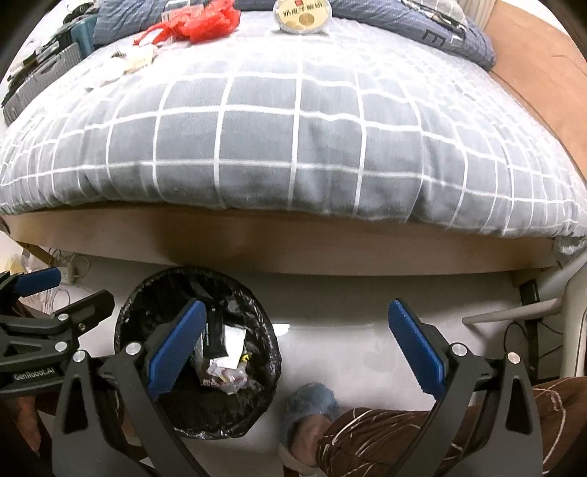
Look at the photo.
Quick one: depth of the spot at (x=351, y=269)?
0.338 m
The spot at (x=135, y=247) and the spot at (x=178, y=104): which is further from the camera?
The spot at (x=135, y=247)
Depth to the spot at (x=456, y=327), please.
0.574 m
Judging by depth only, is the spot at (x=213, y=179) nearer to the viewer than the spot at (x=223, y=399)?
Yep
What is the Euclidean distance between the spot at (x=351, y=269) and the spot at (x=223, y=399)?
0.356 m
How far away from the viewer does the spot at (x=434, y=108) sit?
0.153 m
